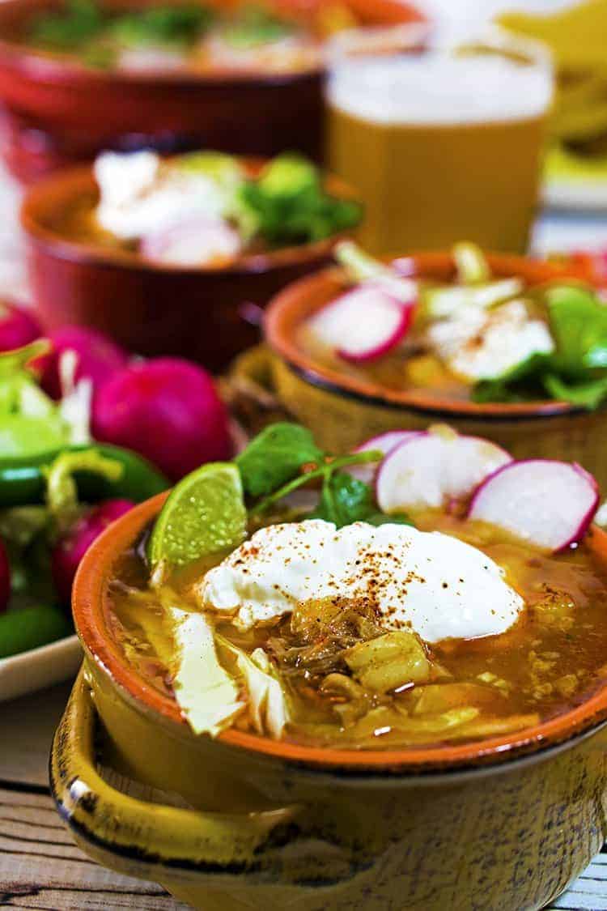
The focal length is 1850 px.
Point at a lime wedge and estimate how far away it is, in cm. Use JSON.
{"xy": [200, 517], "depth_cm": 46.5}
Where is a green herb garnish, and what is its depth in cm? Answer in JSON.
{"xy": [296, 203], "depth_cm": 68.2}
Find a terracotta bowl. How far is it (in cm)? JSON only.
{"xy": [150, 286], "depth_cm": 65.1}
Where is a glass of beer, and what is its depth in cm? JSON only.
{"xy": [439, 137], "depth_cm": 72.4}
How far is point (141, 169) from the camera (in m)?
0.694
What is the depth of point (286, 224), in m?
0.683
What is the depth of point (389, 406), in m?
0.544
